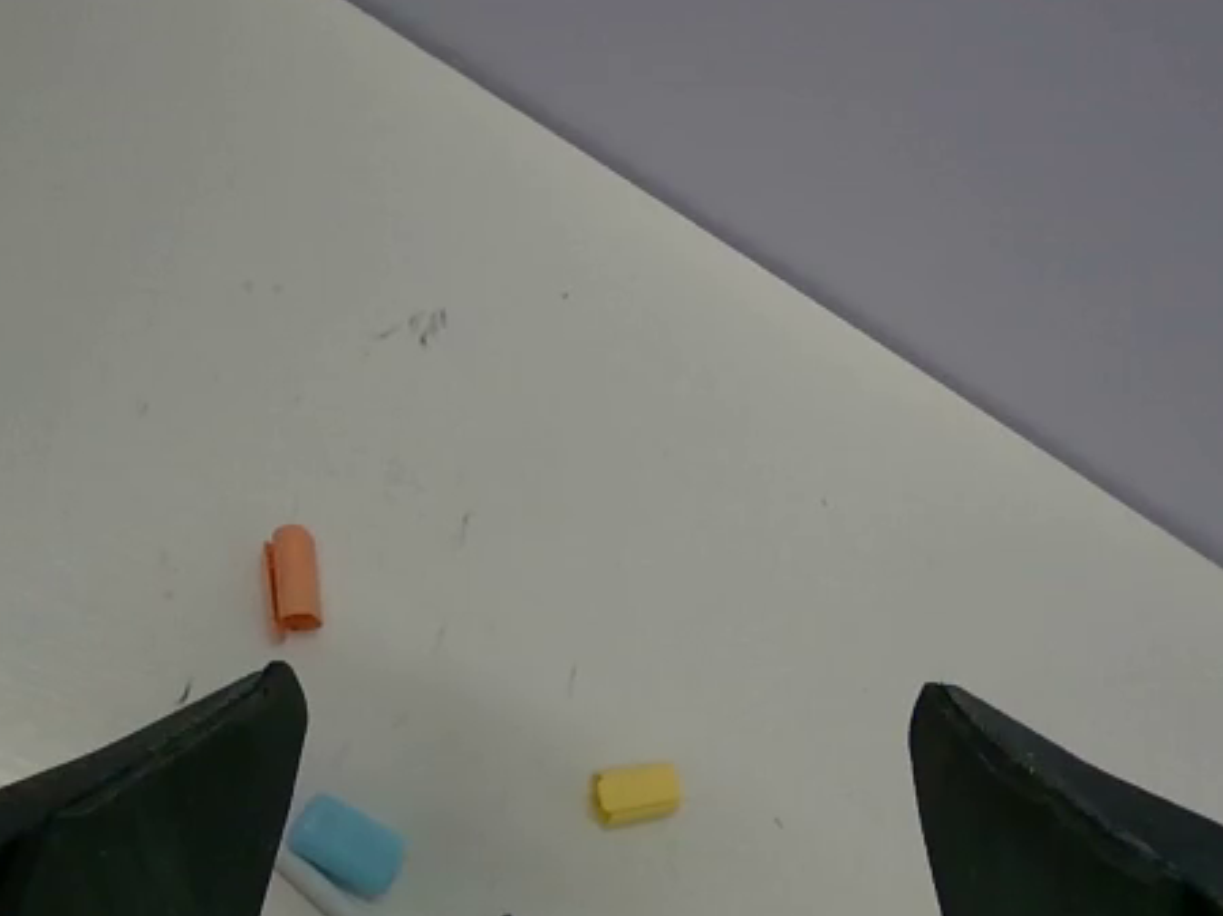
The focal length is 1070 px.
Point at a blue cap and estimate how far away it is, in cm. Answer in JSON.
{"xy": [335, 838], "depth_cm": 39.5}
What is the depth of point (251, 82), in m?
0.523
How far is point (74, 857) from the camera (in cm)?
9.1
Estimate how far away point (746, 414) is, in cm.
61.2
